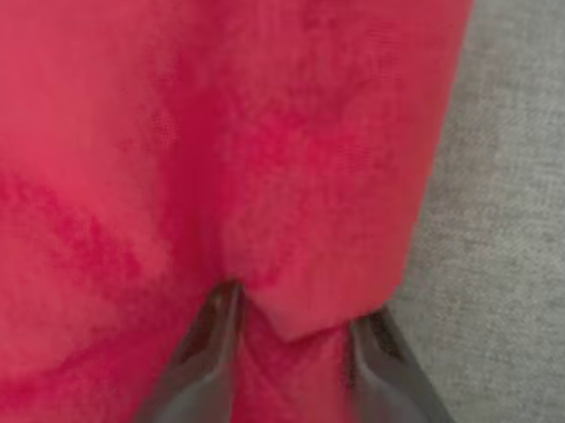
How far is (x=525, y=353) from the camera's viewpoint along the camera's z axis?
0.090 meters

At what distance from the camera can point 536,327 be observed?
90 mm

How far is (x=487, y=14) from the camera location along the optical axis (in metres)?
0.094

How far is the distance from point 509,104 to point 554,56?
12 millimetres

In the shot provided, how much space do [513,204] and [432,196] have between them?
1.5cm

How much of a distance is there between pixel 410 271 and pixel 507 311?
2.1 cm

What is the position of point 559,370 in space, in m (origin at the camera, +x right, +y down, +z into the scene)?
(0.055, 0.031, 0.089)

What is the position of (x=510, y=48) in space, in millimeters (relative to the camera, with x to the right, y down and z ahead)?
(43, -31, 93)

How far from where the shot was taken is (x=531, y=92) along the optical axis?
0.092 metres

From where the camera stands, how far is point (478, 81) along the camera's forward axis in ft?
0.307

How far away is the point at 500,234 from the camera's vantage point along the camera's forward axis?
0.300 ft

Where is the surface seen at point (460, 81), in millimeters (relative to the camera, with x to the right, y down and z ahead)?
(34, -25, 94)

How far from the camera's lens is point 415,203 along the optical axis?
93mm

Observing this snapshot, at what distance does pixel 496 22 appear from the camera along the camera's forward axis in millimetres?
93

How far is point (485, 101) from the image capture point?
0.093m
